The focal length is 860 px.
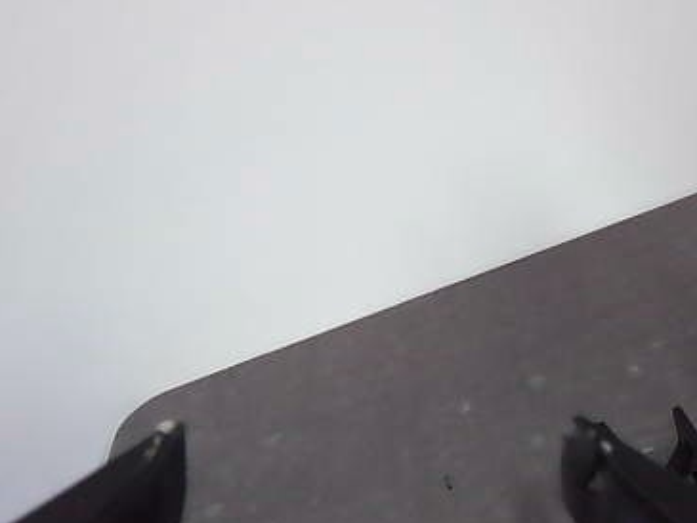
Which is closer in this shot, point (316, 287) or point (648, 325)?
point (648, 325)

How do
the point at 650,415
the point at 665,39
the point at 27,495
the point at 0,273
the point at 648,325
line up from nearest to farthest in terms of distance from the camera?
the point at 650,415
the point at 648,325
the point at 665,39
the point at 0,273
the point at 27,495

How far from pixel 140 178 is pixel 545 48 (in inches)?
15.91

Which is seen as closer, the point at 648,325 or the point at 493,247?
the point at 648,325

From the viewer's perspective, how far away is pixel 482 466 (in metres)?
0.678

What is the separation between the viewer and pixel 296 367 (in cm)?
90.9

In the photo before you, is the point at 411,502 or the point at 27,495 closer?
the point at 411,502

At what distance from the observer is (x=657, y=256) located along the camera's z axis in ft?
2.664

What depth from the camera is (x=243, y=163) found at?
0.847 meters

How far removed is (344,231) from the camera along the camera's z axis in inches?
34.95

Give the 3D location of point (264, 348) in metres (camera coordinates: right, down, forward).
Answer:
(-0.092, 0.096, 0.954)

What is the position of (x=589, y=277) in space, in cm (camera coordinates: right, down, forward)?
(23.3, 1.6, 83.1)

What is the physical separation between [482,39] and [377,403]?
350 mm

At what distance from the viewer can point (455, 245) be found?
35.38 inches

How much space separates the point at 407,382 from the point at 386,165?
215mm

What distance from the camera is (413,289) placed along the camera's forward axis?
3.028 feet

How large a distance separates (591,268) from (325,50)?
1.081ft

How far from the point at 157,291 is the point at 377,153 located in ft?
0.899

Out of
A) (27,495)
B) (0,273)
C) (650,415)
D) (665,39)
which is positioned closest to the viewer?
(650,415)

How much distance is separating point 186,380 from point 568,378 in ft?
1.461

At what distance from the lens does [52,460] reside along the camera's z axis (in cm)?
101.4

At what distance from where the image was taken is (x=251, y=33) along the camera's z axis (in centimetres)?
78.6

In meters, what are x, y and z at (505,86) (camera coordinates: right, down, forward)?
(0.148, -0.165, 0.817)
